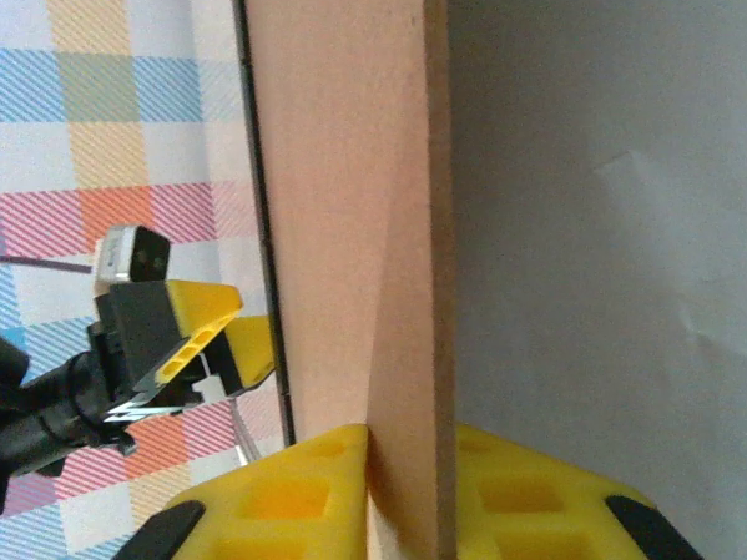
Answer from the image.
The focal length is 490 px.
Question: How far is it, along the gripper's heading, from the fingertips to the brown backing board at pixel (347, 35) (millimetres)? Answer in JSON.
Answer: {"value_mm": 26}

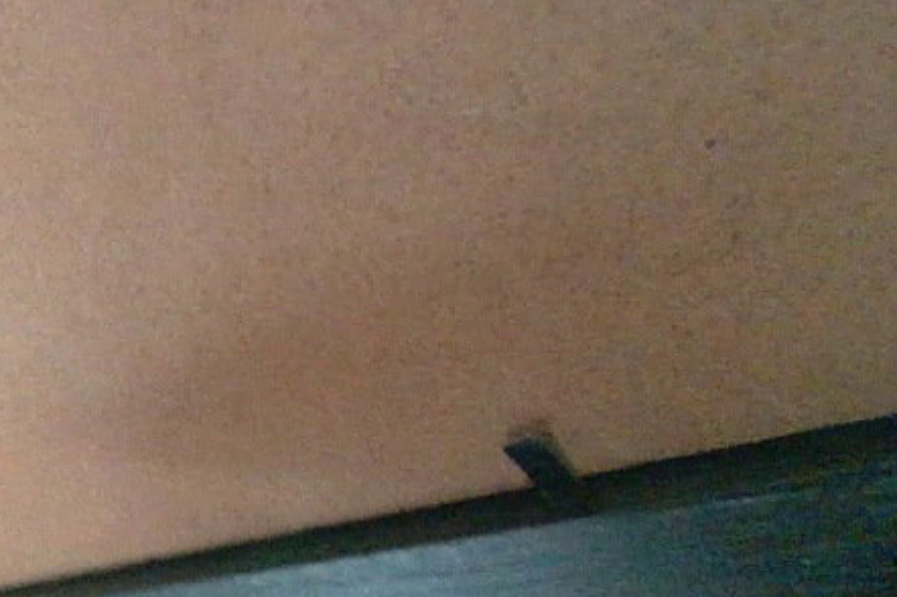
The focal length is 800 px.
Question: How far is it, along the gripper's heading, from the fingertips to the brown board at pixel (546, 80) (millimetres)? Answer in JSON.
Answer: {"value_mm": 15}

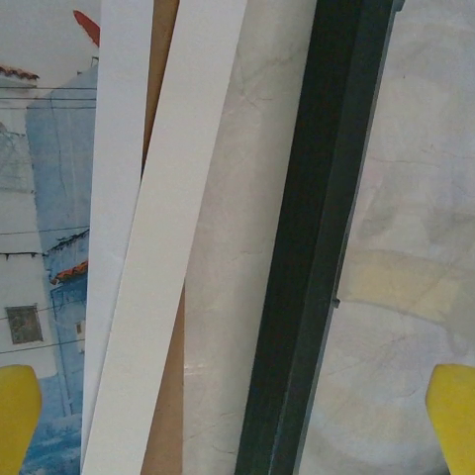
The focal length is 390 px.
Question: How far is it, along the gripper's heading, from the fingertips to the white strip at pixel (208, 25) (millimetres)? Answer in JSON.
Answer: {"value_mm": 85}

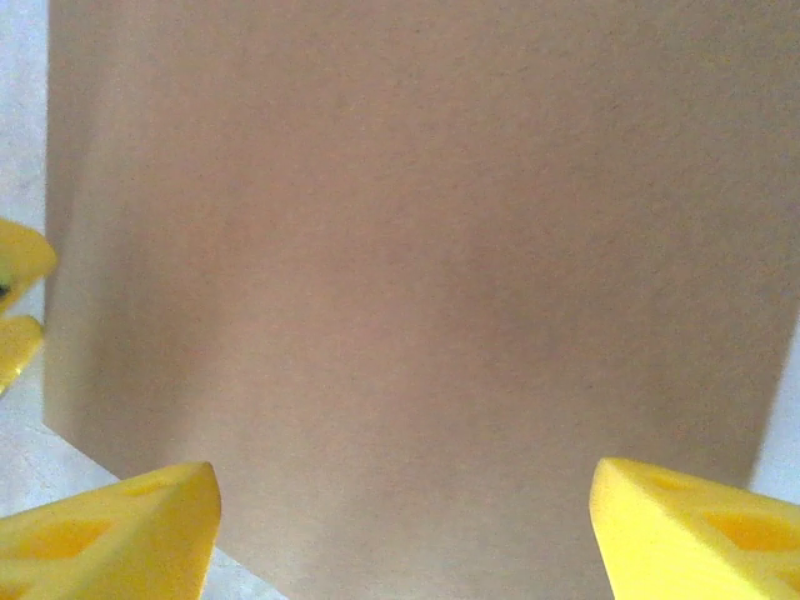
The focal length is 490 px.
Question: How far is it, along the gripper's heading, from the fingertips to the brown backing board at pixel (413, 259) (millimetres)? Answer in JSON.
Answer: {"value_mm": 83}

